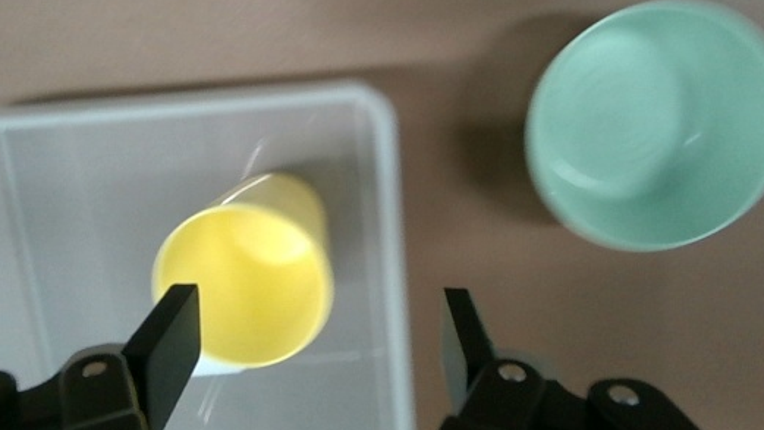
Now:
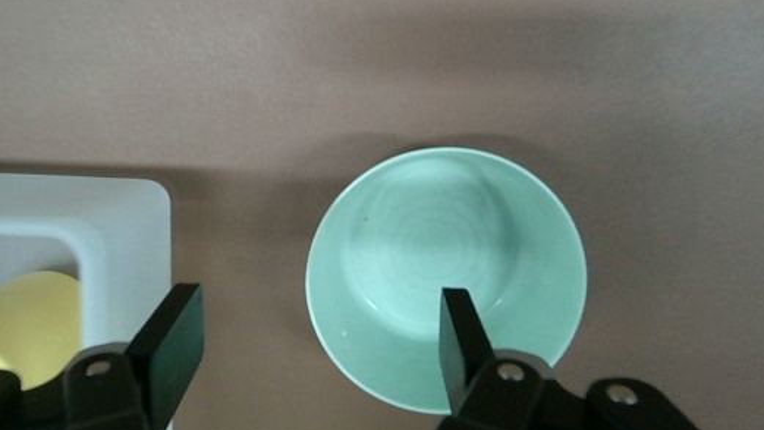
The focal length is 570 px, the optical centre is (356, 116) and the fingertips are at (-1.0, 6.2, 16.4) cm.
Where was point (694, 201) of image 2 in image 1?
out of view
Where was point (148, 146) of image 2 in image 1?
[344, 51]
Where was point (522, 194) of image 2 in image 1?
[708, 45]
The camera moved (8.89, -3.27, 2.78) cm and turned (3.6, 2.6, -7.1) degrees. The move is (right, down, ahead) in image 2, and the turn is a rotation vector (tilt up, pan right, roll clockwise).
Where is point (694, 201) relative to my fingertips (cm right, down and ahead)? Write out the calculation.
Same point in image 1: out of view, so can't triangulate
Depth by eye ≈ 28.2 cm
Right of the camera ≈ 16.9 cm
Down from the camera ≈ 4.3 cm
Offset = (right, down, depth) - fingertips = (16.9, 4.3, 28.2) - (-1.0, 6.2, 16.4) = (17.9, -1.9, 11.8) cm
Is that point where the fingertips would close? no
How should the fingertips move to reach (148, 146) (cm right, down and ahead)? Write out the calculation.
Same point in image 1: (344, 51)
Lens distortion: small
With the camera's turn undone = (344, 51) rotated by (-3.6, -2.6, 7.1) degrees = (324, 84)
Parallax in x = 324 - 148 = 176 px
Pixels from centre = 324 - 356 = -32 px
Depth = (focal length × move right - pixels from centre × move ahead) / parallax = (570 × 8.89 - (-32) × 2.78) / 176 = (5067.3 - (-88.96)) / 176 = 5156.26 / 176 = 29.3 cm
Right of the camera = (x - centre x) × depth / focal length = (148 - 356) × 29.3 / 570 = -10.7 cm
Down from the camera = (y - centre y) × depth / focal length = (146 - 116) × 29.3 / 570 = 1.5 cm
Offset = (right, down, depth) - fingertips = (-10.7, 1.5, 29.3) - (-1.0, 6.2, 16.4) = (-9.7, -4.7, 12.9) cm
Is that point where the fingertips would close? no
